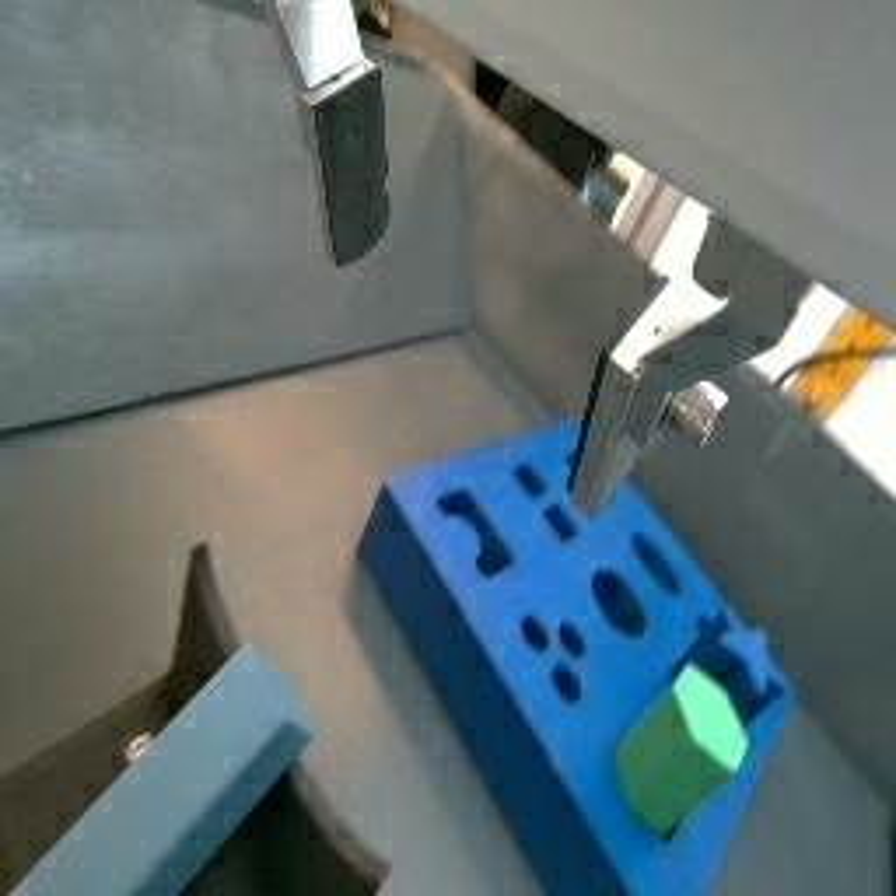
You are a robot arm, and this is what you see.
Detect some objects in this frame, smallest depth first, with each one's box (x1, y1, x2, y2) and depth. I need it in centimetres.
1. blue shape sorting block: [14, 644, 312, 896]; 16.5 cm
2. green hexagonal block: [612, 665, 749, 836]; 24.5 cm
3. blue star block: [676, 609, 780, 721]; 29.9 cm
4. blue shape sorting block: [360, 420, 791, 896]; 31.9 cm

